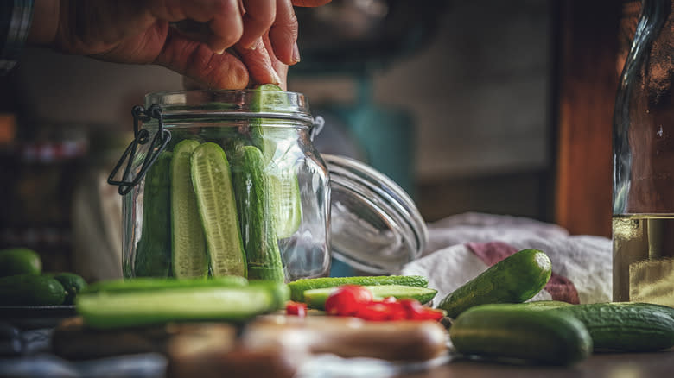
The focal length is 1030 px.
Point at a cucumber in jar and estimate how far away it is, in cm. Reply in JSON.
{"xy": [278, 161], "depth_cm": 59.5}
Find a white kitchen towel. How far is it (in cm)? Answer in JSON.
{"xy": [506, 238], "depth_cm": 72.8}
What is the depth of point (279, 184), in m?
0.590
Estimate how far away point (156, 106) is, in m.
0.587
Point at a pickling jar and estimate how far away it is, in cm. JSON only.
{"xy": [253, 192], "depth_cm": 57.4}
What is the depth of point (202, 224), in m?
0.561
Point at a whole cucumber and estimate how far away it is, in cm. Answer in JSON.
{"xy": [520, 335], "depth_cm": 47.3}
